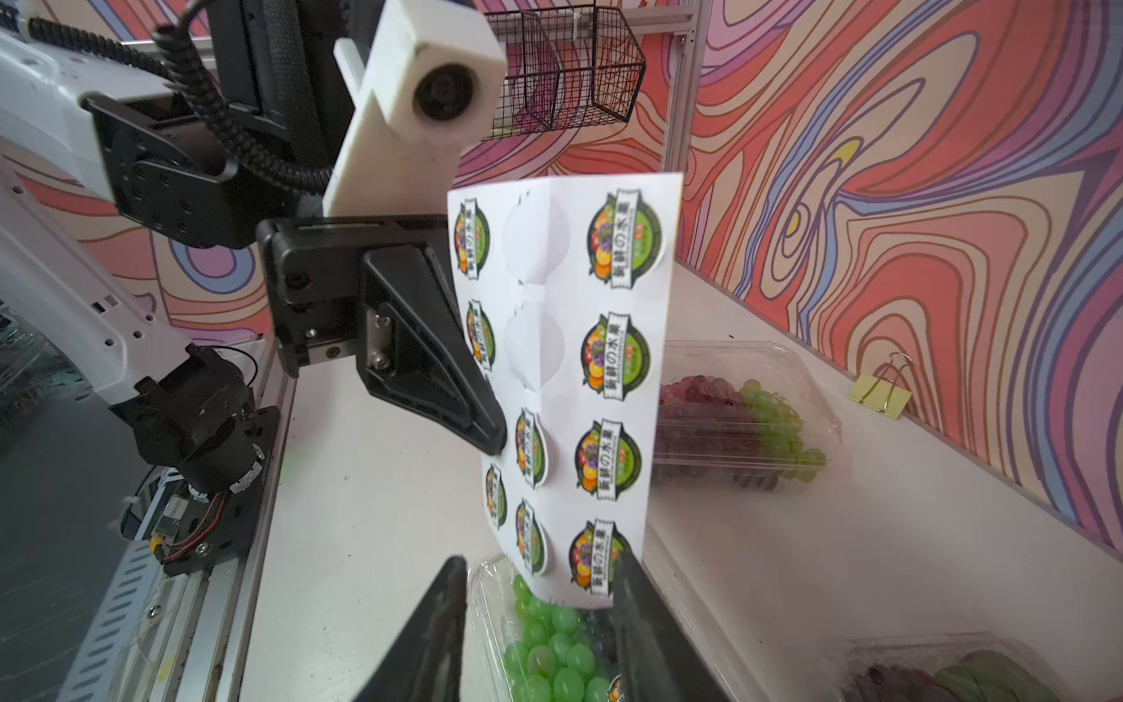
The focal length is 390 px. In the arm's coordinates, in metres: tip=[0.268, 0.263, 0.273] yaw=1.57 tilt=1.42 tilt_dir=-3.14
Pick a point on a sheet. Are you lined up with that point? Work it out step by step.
Sheet: at (564, 378)
Spot straight below the gripper: below the image
Offset right in the image: about 0.005 m
Offset up in the image: about 0.039 m
Image right, in the arm's axes = (cos(yaw), sin(yaw)) = (cos(1.57), sin(1.57)) = (0.001, 1.000)
Image up, in the arm's axes = (-sin(yaw), cos(yaw)) = (-1.000, 0.001)
Move = offset right * image right + offset up * image up = 0.005 * (0.001, 1.000) + 0.039 * (-1.000, 0.001) = (-0.039, 0.005) m
Goal = tip + move = (0.268, 0.263) + (-0.039, 0.005) = (0.229, 0.268) m
Distance to move = sqrt((-0.039)^2 + 0.005^2) = 0.039 m
Lined up (within 0.02 m)? 0.039 >= 0.02, so no
